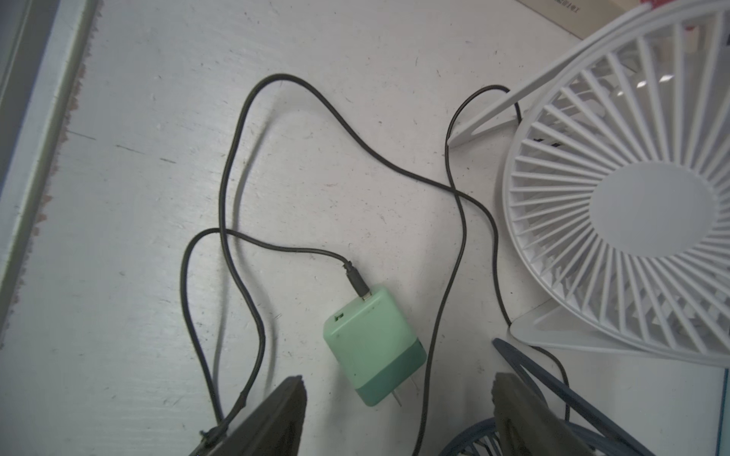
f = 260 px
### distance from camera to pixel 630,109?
96 millimetres

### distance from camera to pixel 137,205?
129 millimetres

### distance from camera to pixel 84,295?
123 millimetres

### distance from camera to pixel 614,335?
128 millimetres

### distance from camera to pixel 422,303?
171 millimetres

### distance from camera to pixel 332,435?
155 millimetres

